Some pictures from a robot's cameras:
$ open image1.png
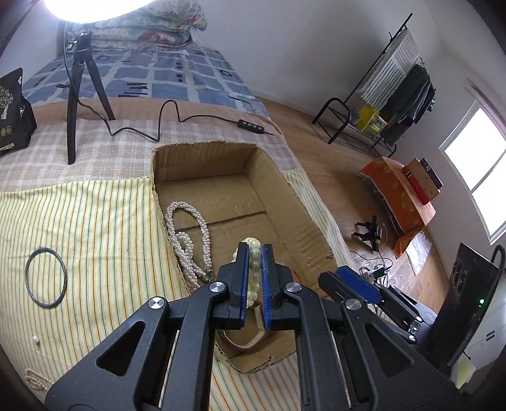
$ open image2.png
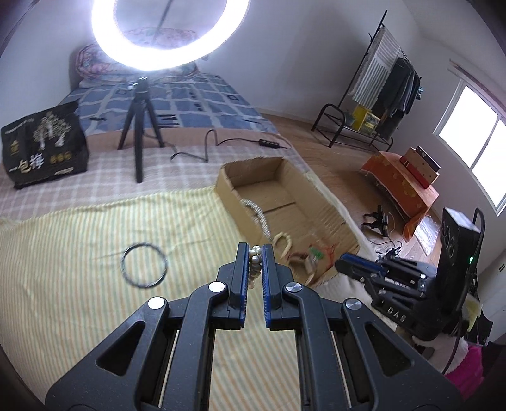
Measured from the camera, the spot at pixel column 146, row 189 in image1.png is 238 mm away.
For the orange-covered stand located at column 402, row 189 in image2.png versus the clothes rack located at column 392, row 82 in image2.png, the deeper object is the clothes rack.
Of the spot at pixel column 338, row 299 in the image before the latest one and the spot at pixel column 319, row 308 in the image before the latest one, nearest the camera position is the spot at pixel column 319, row 308 in the image before the latest one.
